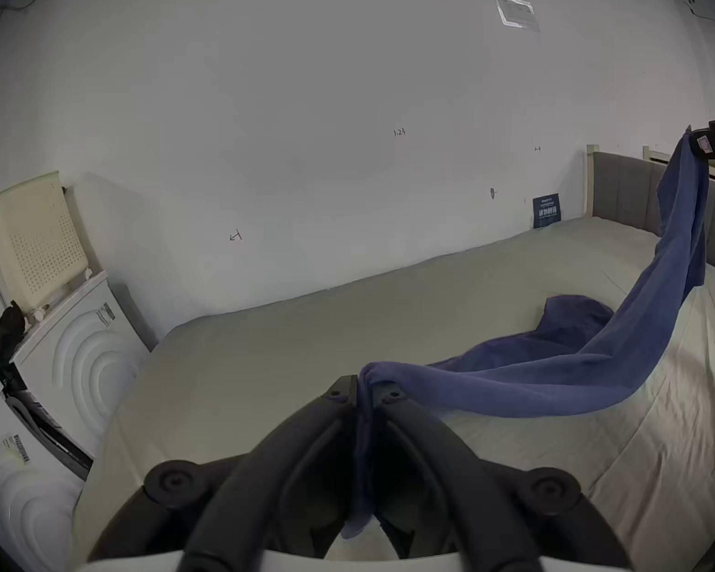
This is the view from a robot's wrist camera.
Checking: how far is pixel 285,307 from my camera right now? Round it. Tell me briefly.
Roughly 34 in from the viewpoint.
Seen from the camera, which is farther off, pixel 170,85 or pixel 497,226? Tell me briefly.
Pixel 497,226 is more distant.
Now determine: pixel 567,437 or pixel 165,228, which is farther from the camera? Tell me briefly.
Pixel 165,228, I'd say.
